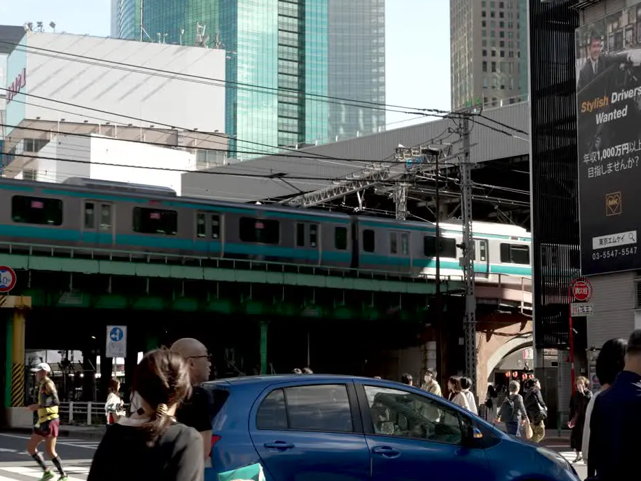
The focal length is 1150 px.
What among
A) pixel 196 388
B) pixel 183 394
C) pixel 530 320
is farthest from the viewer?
pixel 530 320

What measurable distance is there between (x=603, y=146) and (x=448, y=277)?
1632 centimetres

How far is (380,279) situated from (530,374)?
769cm

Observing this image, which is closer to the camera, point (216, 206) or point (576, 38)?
point (576, 38)

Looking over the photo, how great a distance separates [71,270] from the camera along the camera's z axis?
39870 mm

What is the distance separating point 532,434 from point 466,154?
15.9 m

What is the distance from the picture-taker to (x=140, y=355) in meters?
61.2

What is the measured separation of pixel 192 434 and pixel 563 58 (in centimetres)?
3605

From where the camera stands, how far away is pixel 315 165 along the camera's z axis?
7837cm

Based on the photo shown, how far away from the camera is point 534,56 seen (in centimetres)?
3946

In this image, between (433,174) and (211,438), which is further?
(433,174)

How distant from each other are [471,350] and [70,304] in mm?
15581

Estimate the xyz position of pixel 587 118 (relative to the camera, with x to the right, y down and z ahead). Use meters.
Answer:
(7.89, -3.60, 33.94)

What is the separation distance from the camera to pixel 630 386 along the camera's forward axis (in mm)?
5704

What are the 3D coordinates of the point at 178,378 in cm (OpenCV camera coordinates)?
(-54, 53, 437)

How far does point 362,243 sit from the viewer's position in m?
48.4

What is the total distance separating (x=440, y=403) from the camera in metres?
9.62

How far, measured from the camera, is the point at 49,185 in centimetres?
3942

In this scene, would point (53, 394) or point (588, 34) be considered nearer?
point (53, 394)

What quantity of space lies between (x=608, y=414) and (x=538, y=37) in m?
35.3

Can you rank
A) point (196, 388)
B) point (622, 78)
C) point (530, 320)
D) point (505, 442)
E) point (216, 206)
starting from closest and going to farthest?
1. point (196, 388)
2. point (505, 442)
3. point (622, 78)
4. point (216, 206)
5. point (530, 320)

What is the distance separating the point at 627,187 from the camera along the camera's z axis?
1290 inches

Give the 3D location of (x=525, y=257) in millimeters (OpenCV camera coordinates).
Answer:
(9902, 811, 55422)
